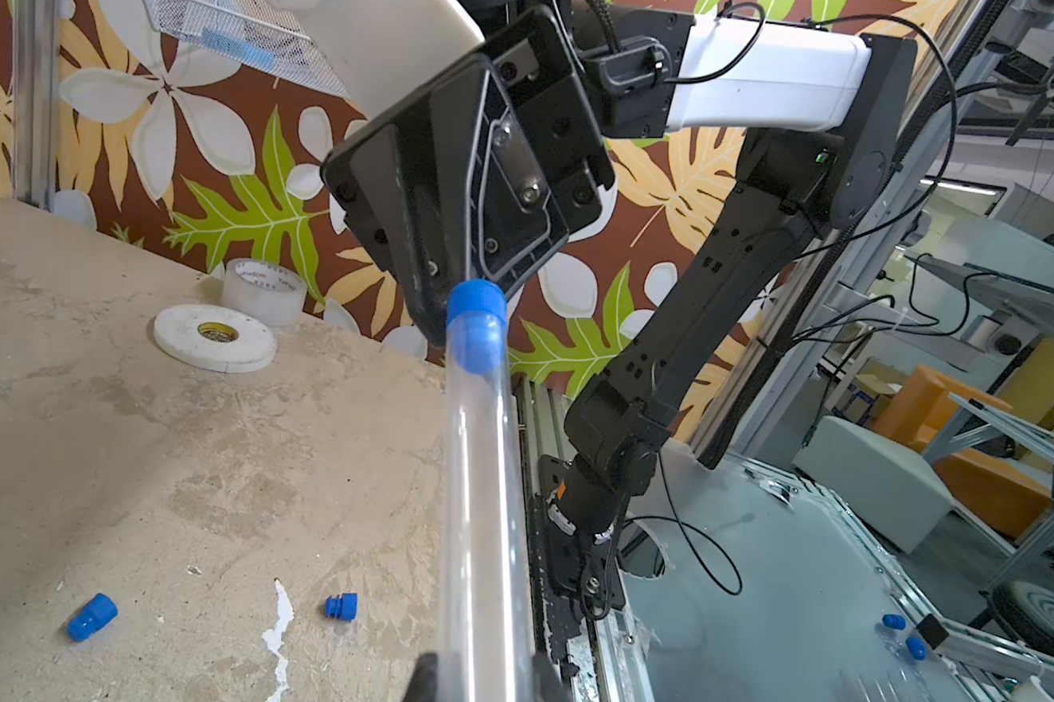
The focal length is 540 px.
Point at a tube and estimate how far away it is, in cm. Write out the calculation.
Pixel: (482, 586)
Endpoints: (440, 573), (526, 573)
Span in the image = 526 − 440 = 86 px
Physical span ≈ 1.4 cm
Depth = focal length × physical span / span in the image = 540 × 1.4 / 86 = 8.8 cm
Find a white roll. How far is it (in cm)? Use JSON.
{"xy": [206, 335], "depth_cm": 58.2}
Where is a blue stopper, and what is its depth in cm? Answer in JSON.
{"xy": [99, 610], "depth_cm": 29.9}
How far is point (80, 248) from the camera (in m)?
0.643
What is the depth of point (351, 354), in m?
0.687
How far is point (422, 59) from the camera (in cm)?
18.4
